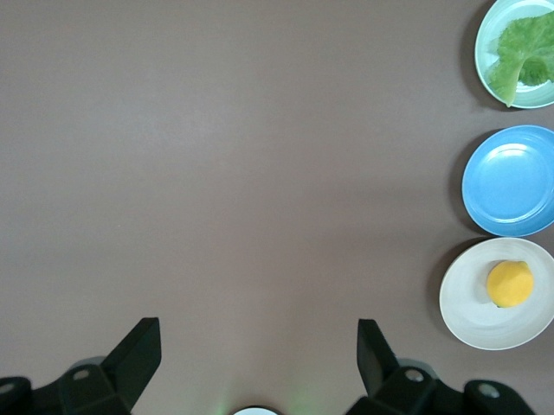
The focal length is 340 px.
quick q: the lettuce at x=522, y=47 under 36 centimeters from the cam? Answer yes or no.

no

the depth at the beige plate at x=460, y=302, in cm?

65.3 centimeters

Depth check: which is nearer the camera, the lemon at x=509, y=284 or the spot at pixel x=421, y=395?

the spot at pixel x=421, y=395

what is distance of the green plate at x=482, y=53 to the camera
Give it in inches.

22.0 inches

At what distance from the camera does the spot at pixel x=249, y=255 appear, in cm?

64.9 centimeters

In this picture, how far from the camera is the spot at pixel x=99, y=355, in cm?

69.6 centimeters

